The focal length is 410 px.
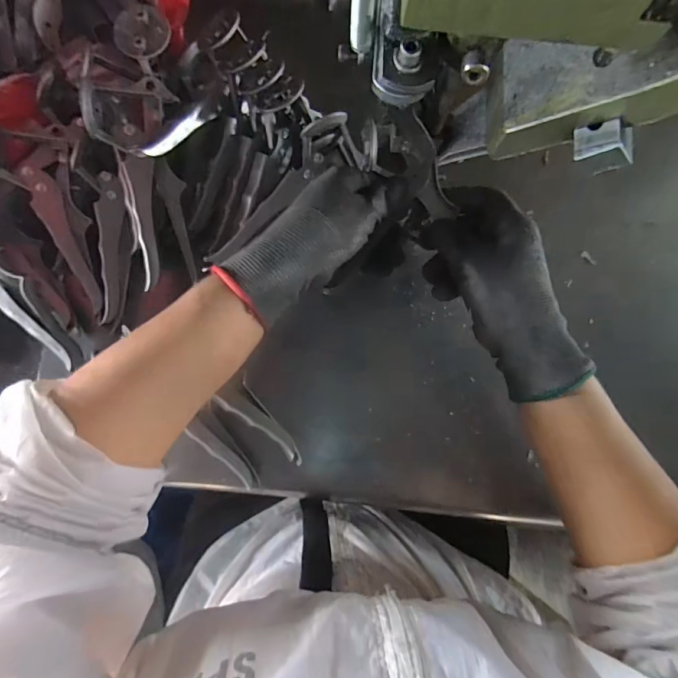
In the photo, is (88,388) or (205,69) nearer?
(88,388)

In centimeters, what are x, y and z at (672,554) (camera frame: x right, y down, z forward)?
(19.7, 12.7, 24.4)

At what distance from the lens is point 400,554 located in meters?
0.34

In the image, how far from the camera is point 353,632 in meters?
0.20

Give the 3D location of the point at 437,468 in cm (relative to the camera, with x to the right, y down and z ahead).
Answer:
(8.7, 11.3, 36.2)

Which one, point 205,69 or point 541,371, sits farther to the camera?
point 205,69

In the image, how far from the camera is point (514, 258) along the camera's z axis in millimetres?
272

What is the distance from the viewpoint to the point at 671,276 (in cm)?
39.1

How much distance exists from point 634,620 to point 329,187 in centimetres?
32.5

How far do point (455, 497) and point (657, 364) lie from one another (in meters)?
0.23

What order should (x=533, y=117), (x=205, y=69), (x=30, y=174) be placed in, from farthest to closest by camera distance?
(x=205, y=69) > (x=30, y=174) > (x=533, y=117)

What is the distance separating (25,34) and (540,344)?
0.50m

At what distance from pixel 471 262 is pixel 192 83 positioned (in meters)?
0.30

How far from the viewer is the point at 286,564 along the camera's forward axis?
32.8 cm

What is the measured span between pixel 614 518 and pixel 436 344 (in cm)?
17.9

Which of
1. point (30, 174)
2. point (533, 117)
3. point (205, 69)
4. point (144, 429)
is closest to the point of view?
point (533, 117)

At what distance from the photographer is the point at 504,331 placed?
27.0 centimetres

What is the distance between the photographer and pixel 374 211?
27.4 centimetres

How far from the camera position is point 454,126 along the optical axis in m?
0.26

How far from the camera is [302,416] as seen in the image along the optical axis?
0.38 meters

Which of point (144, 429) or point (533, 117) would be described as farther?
point (144, 429)

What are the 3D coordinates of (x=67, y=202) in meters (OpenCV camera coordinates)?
(-0.228, -0.115, 0.346)

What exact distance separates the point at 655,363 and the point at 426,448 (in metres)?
0.23
